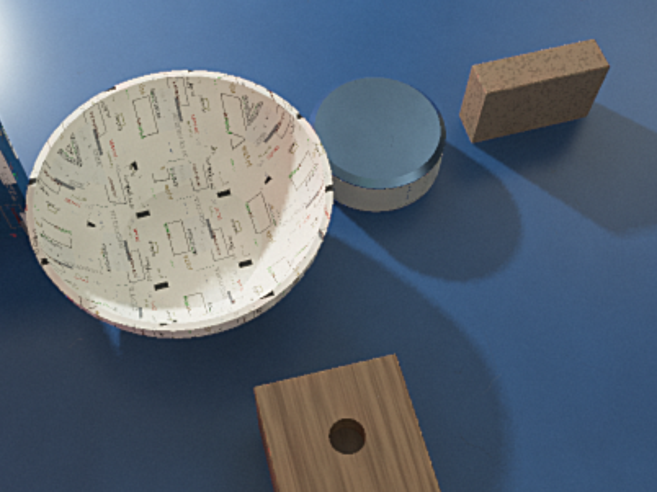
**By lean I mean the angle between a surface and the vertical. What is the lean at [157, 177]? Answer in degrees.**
Approximately 47 deg.

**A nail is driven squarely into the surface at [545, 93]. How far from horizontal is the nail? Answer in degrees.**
Approximately 0 deg.

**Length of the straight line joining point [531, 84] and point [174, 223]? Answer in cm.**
Approximately 23 cm.

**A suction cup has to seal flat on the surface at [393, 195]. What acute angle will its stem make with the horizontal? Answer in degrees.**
Approximately 1 deg.

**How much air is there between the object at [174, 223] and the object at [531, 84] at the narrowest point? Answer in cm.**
Approximately 11 cm.

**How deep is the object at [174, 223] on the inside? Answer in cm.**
Approximately 6 cm.

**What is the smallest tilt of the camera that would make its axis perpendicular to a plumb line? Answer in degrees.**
Approximately 61 deg.

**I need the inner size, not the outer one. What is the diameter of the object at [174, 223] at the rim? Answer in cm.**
Approximately 16 cm.

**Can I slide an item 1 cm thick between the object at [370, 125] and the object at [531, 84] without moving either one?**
Yes.

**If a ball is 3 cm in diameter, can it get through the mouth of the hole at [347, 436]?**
No.

